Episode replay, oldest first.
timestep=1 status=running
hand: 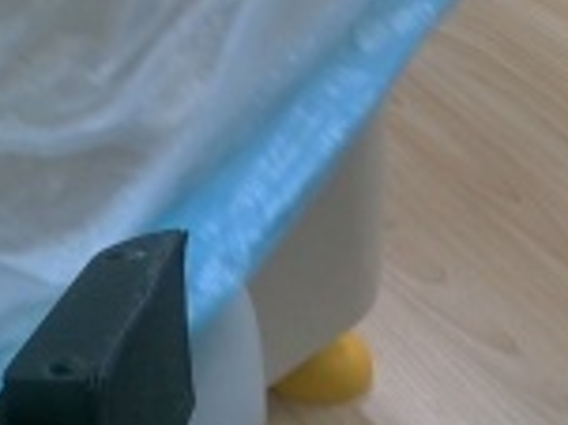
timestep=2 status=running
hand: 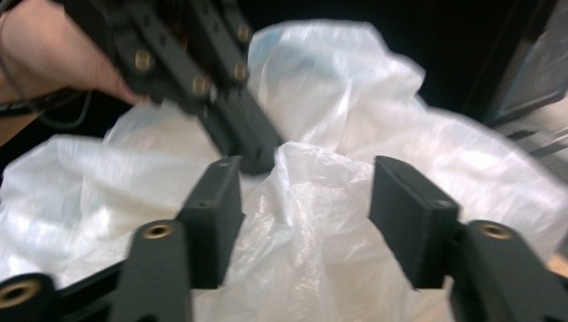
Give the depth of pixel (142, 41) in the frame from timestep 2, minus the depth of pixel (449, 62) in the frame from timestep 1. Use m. -0.358 m
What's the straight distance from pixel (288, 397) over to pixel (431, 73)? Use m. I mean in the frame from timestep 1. 0.231 m
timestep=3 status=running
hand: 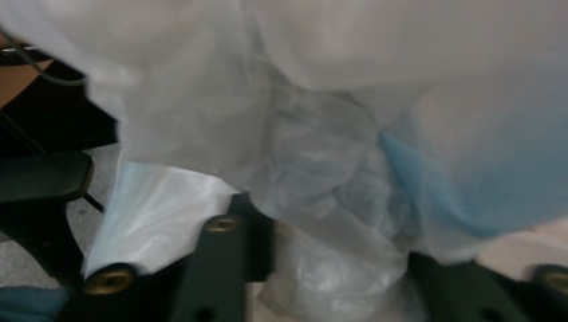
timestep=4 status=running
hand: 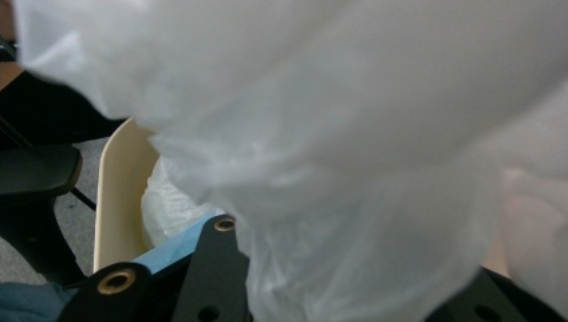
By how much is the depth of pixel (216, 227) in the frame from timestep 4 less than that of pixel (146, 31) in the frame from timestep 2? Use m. 0.049 m
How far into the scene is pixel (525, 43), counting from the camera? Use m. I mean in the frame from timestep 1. 0.496 m
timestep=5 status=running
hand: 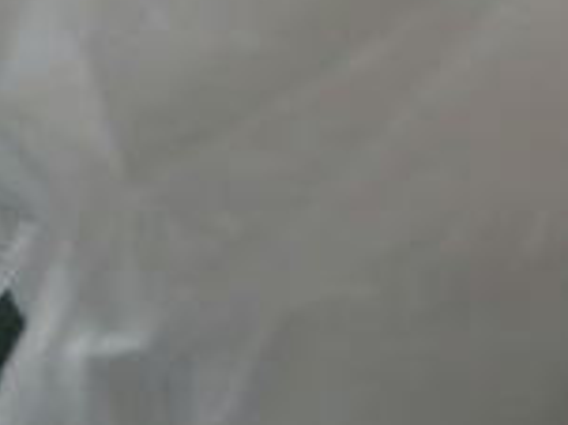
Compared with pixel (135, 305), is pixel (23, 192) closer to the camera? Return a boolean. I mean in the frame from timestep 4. False
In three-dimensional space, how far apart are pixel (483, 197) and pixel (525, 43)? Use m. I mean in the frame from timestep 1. 0.135 m
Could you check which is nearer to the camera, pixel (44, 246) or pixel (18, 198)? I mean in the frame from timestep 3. Pixel (18, 198)
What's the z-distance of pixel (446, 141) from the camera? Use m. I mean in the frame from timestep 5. 0.080 m
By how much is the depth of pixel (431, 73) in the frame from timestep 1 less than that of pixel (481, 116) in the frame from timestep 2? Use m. 0.899 m
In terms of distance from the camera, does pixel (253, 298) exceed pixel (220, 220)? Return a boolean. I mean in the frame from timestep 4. False
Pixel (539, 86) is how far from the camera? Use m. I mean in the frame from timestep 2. 1.453 m
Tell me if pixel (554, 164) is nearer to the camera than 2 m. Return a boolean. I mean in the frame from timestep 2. True
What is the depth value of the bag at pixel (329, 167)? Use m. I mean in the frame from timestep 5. 0.080 m
